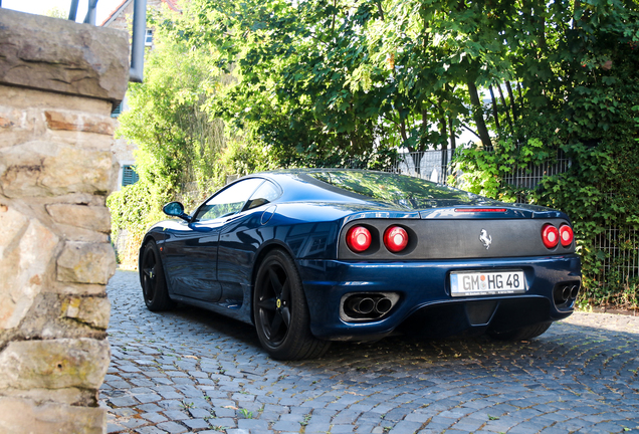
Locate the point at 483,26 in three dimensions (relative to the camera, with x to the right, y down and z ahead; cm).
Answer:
(209, -242, 784)

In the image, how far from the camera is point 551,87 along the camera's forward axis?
26.2ft

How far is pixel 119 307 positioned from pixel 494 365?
4009 millimetres

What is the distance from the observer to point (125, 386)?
10.4 ft

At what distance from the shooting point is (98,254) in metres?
2.16

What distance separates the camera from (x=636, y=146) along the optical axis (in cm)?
702

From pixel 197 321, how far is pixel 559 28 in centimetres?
602

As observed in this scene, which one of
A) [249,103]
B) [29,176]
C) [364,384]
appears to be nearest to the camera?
[29,176]

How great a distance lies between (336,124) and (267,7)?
327 centimetres

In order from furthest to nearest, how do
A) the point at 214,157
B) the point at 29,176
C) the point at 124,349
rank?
the point at 214,157
the point at 124,349
the point at 29,176

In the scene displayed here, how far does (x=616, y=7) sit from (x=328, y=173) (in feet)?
14.6

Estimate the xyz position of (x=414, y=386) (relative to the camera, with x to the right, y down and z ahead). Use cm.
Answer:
(51, 92, 334)

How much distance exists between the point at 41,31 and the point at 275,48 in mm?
9075

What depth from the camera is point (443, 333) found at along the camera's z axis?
3574 mm

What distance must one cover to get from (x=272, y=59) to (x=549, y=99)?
5.53m

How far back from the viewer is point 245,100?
12.3 metres

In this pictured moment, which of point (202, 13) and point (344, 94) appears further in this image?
point (202, 13)

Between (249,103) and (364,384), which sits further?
(249,103)

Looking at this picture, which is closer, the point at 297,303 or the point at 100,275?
the point at 100,275

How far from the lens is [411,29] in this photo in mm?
8211

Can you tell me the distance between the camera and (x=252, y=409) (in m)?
2.91

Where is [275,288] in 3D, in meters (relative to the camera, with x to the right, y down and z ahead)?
(-0.28, 0.46, 3.95)

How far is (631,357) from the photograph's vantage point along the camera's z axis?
4223mm
